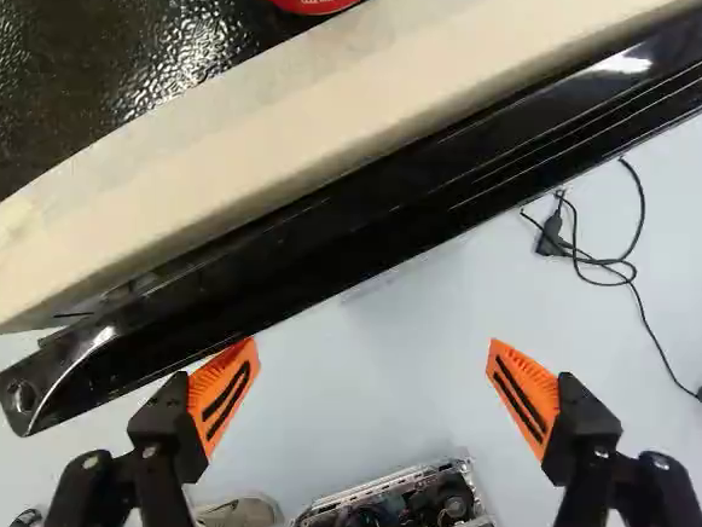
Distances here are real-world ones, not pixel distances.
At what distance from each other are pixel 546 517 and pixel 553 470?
3.691 ft

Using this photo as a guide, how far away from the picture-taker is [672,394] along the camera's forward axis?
783 millimetres

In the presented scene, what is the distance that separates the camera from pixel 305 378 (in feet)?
2.926

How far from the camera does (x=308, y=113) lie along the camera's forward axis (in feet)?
0.406

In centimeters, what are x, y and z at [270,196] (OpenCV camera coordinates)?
(-3.5, -2.9, 13.0)

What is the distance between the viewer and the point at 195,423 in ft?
0.384

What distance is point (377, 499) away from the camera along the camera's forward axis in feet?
2.585

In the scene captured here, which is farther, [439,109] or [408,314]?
[408,314]

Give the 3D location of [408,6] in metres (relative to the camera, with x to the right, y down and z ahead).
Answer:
(0.024, -0.104, 0.121)

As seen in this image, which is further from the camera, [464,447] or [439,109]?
[464,447]

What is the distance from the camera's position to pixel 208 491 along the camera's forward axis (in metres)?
0.912

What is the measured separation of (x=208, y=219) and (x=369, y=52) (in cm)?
9.6

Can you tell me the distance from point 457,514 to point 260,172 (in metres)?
0.957

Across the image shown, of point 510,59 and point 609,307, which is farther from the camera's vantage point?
point 609,307

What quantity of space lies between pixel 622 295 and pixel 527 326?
1.021 ft

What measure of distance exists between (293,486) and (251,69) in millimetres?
1116

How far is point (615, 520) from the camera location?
30.15 inches

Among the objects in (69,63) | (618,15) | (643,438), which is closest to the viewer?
(618,15)

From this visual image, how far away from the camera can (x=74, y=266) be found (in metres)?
0.139

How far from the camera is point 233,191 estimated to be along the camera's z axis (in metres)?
0.126

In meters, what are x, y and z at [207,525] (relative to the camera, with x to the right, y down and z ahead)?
(-0.429, 0.780, 0.819)

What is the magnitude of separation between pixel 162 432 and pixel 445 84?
0.172 metres

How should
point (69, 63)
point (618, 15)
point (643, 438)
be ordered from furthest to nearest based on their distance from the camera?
point (643, 438) > point (69, 63) > point (618, 15)
